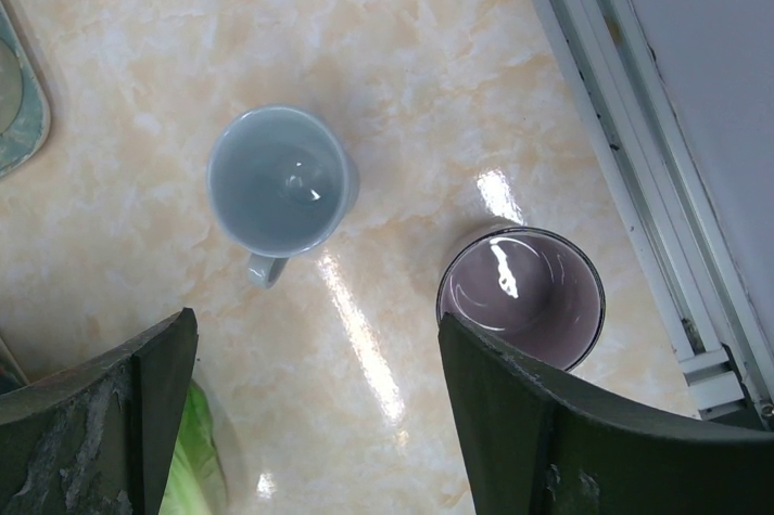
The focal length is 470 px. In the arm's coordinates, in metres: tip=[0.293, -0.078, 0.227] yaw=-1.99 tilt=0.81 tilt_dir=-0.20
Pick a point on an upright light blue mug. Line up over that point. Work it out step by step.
Upright light blue mug: at (280, 180)
Spot straight below the gripper: (383, 263)
Error right in the picture ~ -0.073 m
Error up in the picture ~ 0.061 m
Picture right, in the arm's axes = (cos(yaw), sin(yaw)) = (cos(-1.99), sin(-1.99)) = (-0.407, -0.913)
Picture up, in the arm's axes = (-sin(yaw), cos(yaw)) = (0.913, -0.407)
Move = error right * picture right + error up * picture up = -0.073 * (-0.407, -0.913) + 0.061 * (0.913, -0.407) = (0.085, 0.042) m
New position = tip + move = (0.293, -0.078) + (0.085, 0.042) = (0.378, -0.036) m
Distance to move = sqrt(0.085**2 + 0.042**2) = 0.095 m
Lined up already (within 0.02 m)? 0.095 >= 0.02, so no
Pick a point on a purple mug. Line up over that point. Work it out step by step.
Purple mug: at (521, 293)
Spot straight below the gripper: (383, 263)
Error right in the picture ~ 0.100 m
Error up in the picture ~ -0.018 m
Picture right, in the arm's axes = (cos(yaw), sin(yaw)) = (cos(-1.99), sin(-1.99)) = (-0.407, -0.913)
Picture up, in the arm's axes = (-sin(yaw), cos(yaw)) = (0.913, -0.407)
Move = error right * picture right + error up * picture up = 0.100 * (-0.407, -0.913) + (-0.018) * (0.913, -0.407) = (-0.057, -0.084) m
New position = tip + move = (0.293, -0.078) + (-0.057, -0.084) = (0.236, -0.162) m
Distance to move = sqrt((-0.057)**2 + (-0.084)**2) = 0.102 m
Lined up already (within 0.02 m)? 0.102 >= 0.02, so no
